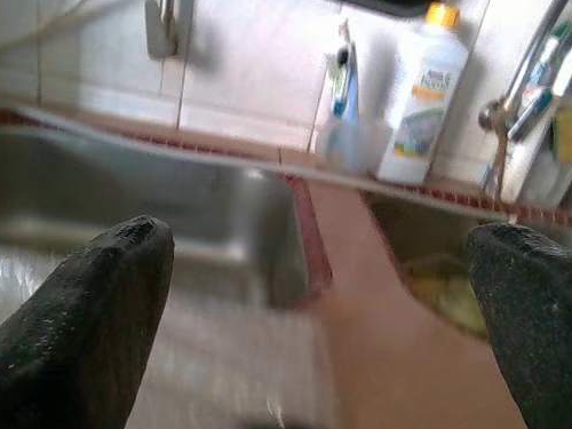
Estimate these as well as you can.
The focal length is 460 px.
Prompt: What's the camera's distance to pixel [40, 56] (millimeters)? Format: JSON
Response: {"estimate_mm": 563}

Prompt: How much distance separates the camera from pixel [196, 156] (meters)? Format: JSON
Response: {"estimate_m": 0.543}

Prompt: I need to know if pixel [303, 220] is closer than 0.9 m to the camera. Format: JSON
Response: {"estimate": true}

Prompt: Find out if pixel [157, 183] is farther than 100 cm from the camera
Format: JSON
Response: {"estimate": false}

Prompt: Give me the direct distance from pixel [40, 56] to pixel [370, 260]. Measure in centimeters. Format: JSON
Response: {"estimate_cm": 47.3}

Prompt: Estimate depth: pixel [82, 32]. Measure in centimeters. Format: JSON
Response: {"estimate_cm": 55.4}

